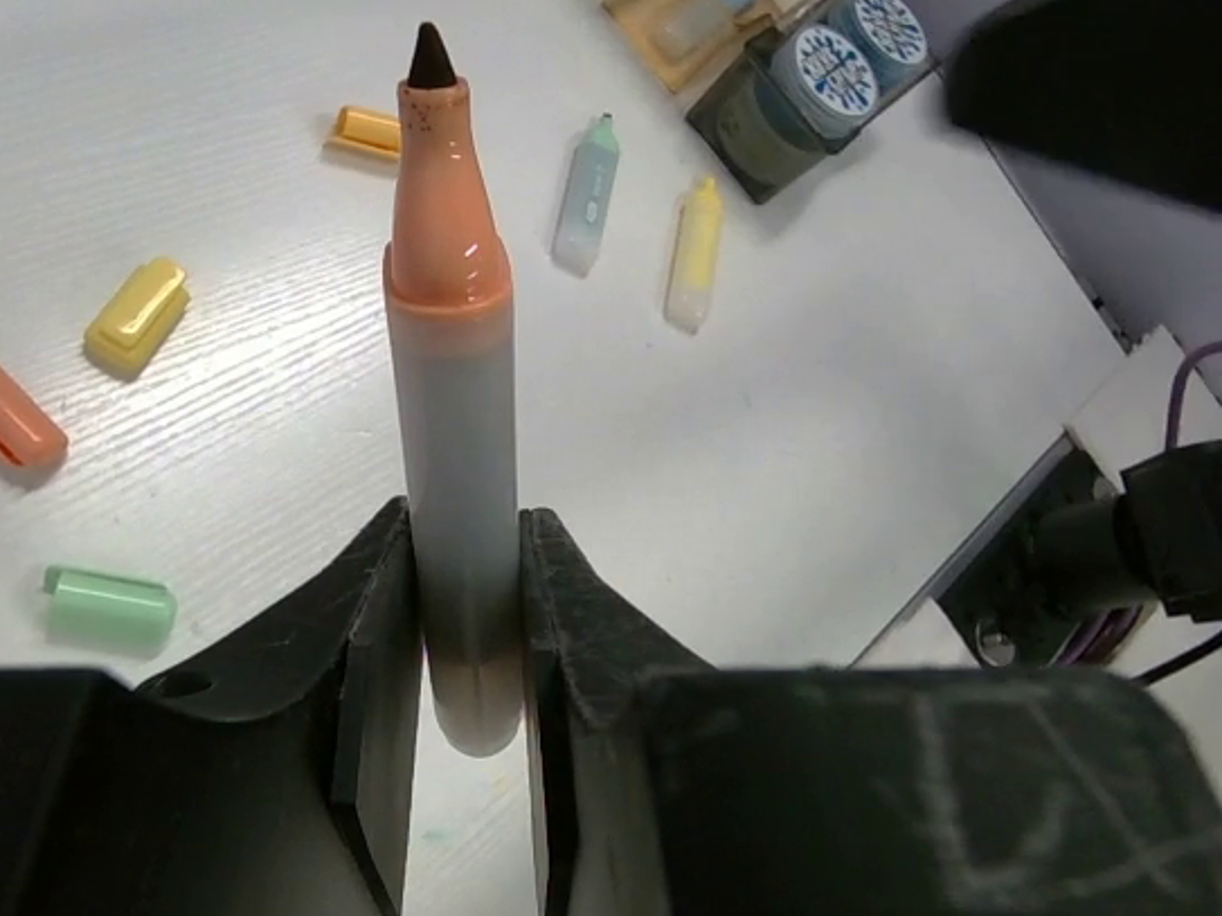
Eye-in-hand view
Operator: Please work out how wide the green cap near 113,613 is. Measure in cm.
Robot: ~2.6cm.
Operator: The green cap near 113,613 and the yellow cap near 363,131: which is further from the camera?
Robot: The yellow cap.
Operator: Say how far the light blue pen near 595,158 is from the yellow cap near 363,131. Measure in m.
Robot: ~0.130m.
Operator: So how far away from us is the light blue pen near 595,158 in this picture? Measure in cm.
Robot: ~46.9cm.
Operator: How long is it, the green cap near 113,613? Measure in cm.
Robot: ~4.0cm.
